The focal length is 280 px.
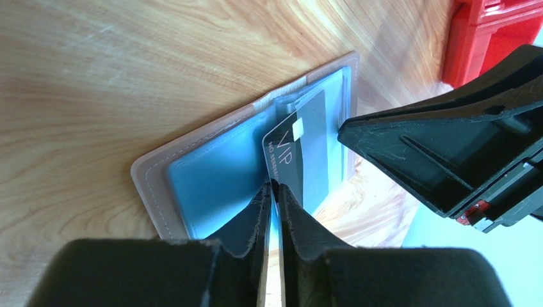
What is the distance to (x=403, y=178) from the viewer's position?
0.565 ft

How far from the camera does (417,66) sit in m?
0.29

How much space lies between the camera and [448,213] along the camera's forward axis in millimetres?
163

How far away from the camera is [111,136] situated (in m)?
0.09

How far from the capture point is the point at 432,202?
0.17 m

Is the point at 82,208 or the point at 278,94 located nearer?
the point at 82,208

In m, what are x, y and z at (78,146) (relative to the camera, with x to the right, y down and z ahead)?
(-0.061, -0.003, 0.084)

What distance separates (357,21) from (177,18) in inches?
4.94

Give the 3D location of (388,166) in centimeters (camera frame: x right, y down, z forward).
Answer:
(7.0, 0.7, 17.4)

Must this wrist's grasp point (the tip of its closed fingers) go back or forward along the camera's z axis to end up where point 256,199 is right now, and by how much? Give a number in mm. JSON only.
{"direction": "back", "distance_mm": 33}

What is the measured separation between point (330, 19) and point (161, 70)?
10.4 cm

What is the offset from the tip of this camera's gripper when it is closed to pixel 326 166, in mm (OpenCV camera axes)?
(36, -10, 42)

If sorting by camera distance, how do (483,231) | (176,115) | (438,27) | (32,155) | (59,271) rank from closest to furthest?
(59,271), (32,155), (176,115), (483,231), (438,27)

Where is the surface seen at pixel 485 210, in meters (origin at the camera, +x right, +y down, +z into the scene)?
(0.121, 0.032, 0.158)

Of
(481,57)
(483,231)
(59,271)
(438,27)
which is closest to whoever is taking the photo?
(59,271)

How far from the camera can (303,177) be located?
0.17 metres

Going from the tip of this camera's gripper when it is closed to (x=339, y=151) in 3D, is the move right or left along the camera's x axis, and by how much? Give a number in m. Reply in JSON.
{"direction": "right", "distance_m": 0.047}

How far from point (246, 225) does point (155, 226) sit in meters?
0.05

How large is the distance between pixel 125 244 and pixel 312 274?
0.02 metres

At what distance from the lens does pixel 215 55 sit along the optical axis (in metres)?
0.11

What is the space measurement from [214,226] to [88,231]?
0.05 m

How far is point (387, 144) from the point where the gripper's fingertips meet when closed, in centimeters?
7.5

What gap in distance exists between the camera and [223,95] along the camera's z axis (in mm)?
119

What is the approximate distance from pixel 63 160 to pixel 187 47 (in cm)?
5.4

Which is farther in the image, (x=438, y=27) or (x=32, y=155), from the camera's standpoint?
(x=438, y=27)

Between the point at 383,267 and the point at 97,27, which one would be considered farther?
the point at 97,27

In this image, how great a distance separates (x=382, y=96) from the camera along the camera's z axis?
25.2 cm
